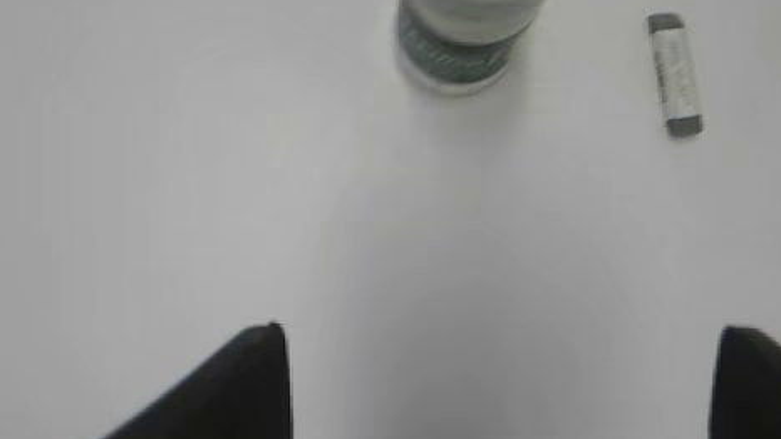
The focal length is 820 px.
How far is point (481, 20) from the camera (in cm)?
30.5
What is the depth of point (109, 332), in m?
0.350
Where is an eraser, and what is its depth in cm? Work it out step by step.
Position in the image: (672, 74)
Edge pixels: (665, 13), (685, 137)
Size in the image = √((685 − 665)² + (137 − 13)²) = 126 px
True size ≈ 6.3 cm
Depth = focal length × true size ÷ size in the image = 820 × 6.3 ÷ 126 = 41.0 cm
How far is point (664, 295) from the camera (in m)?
0.393
